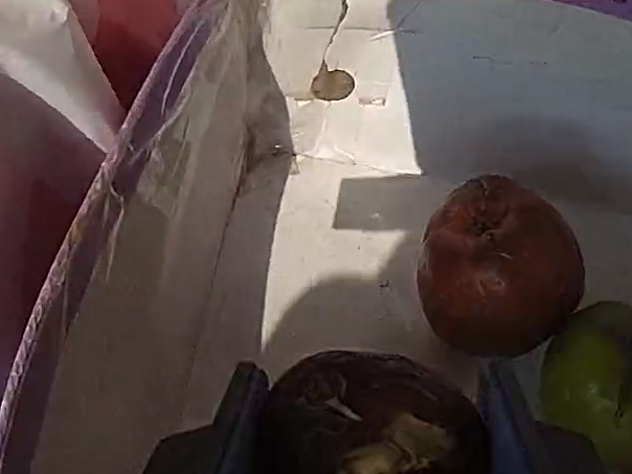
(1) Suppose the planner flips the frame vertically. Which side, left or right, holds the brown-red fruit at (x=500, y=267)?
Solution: Right
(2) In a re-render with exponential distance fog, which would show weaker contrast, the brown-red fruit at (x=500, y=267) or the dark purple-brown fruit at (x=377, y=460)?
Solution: The brown-red fruit
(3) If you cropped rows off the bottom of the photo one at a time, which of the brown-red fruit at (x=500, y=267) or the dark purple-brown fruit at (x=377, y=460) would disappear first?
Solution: The dark purple-brown fruit
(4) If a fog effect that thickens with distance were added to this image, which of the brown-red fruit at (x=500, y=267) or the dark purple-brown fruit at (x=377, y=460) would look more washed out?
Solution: The brown-red fruit
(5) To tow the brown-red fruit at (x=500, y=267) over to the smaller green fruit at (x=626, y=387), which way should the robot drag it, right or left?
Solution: Right
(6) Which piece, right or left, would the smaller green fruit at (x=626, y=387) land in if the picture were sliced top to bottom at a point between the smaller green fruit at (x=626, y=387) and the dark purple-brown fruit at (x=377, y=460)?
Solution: Right
